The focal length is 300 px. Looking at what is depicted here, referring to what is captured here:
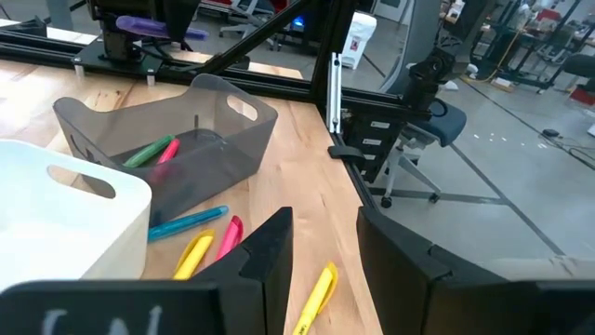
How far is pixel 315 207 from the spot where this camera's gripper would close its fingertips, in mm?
271

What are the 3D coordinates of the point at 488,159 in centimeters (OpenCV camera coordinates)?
(167.2, -9.3, 264.9)

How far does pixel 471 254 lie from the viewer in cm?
161.5

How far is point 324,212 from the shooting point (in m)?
0.375

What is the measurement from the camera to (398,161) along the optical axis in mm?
1967

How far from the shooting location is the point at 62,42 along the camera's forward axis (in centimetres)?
53.7

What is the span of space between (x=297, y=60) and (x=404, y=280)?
3.536 metres

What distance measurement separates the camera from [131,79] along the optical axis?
1.724 ft

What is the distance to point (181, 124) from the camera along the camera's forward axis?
41.9 cm

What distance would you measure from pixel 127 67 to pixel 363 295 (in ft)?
1.673

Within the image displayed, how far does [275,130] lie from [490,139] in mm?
3256

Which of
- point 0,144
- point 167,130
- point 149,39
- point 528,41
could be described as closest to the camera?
point 0,144

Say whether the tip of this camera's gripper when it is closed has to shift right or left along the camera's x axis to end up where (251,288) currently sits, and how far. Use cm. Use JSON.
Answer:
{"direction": "left", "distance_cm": 1.8}

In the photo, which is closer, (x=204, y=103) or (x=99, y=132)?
(x=99, y=132)

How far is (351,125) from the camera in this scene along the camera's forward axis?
0.664m

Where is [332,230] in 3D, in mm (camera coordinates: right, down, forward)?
(38, 71, 354)

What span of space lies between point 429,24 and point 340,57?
129.8 centimetres

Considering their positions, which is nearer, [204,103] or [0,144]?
[0,144]

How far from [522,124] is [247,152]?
14.666 ft

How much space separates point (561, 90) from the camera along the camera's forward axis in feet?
16.000

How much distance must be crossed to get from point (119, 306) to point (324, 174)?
1.342ft

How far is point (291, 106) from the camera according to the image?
597 millimetres

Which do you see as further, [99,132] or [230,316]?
[99,132]

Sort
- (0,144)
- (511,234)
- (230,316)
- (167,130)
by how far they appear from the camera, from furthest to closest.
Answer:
(511,234) → (167,130) → (0,144) → (230,316)

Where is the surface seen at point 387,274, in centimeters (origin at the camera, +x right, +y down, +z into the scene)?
(2.3, 2.8, 8.0)

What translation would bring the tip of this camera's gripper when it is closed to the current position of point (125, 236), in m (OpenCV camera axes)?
(-0.125, 0.025, 0.088)

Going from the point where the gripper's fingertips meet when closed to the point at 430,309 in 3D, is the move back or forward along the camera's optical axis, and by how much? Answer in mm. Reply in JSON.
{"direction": "back", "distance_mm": 50}
